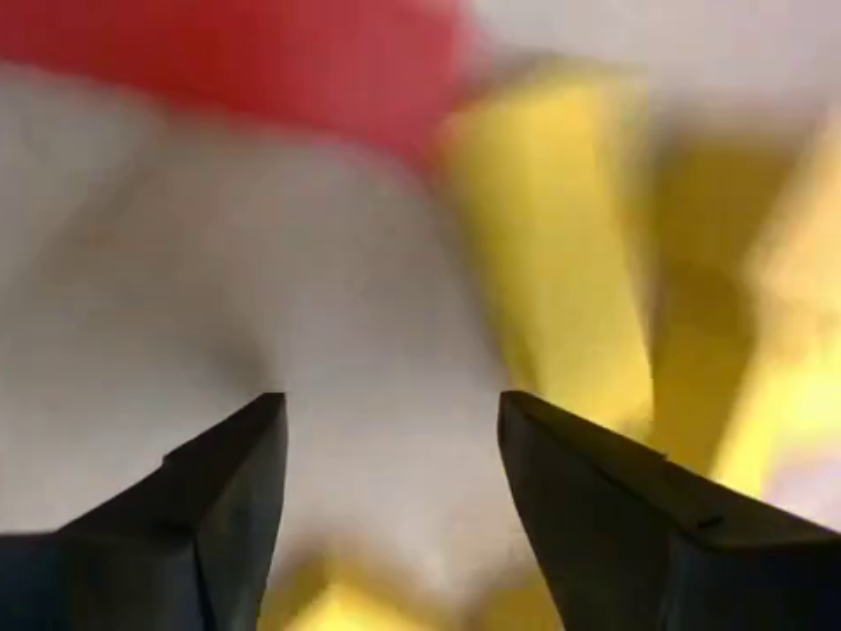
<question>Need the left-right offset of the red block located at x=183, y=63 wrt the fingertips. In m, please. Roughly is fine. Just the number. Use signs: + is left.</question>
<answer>0.04</answer>
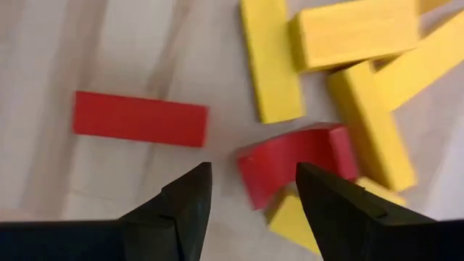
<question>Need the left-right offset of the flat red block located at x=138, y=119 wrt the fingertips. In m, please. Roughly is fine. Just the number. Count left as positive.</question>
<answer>0.06</answer>
